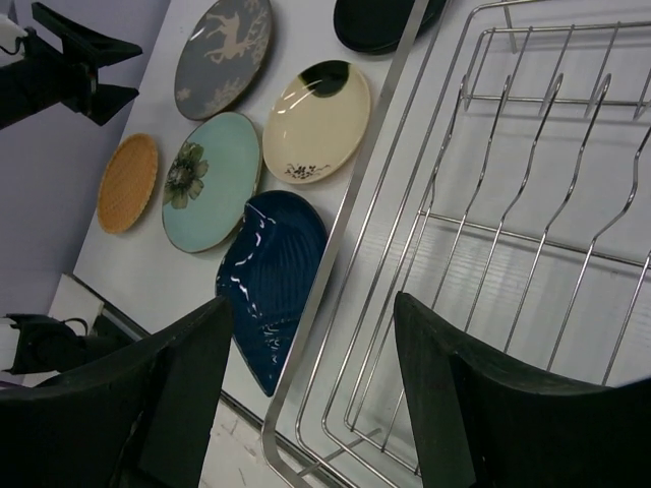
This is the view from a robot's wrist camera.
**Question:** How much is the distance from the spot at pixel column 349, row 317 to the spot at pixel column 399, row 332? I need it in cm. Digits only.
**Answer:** 25.4

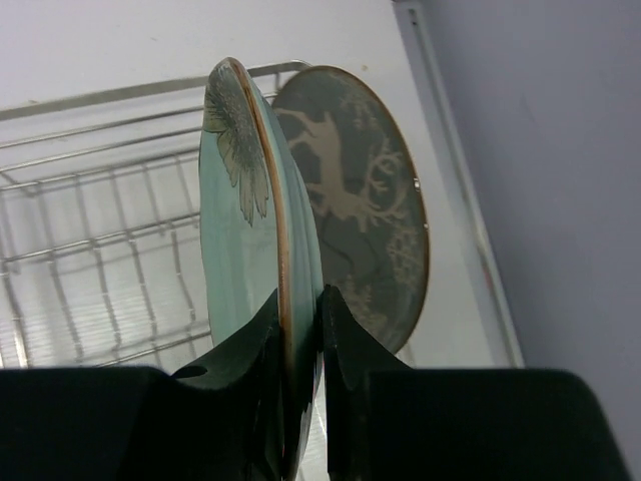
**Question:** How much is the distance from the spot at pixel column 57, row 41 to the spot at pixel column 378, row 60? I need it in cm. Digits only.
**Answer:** 33.8

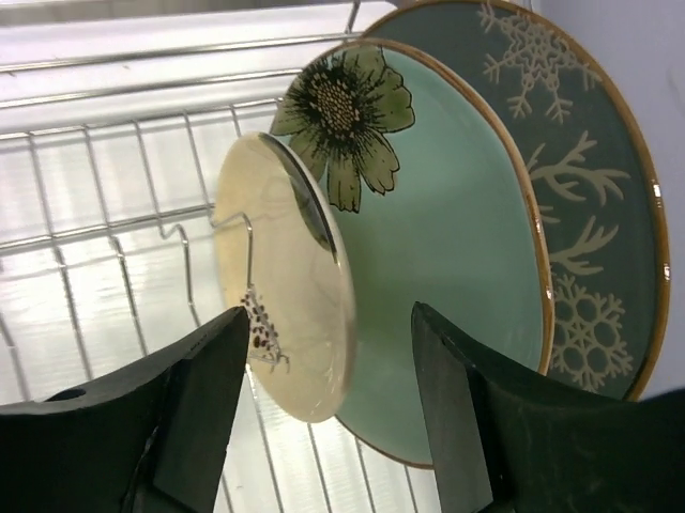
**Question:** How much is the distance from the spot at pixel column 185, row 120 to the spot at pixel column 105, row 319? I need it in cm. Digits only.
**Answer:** 14.3

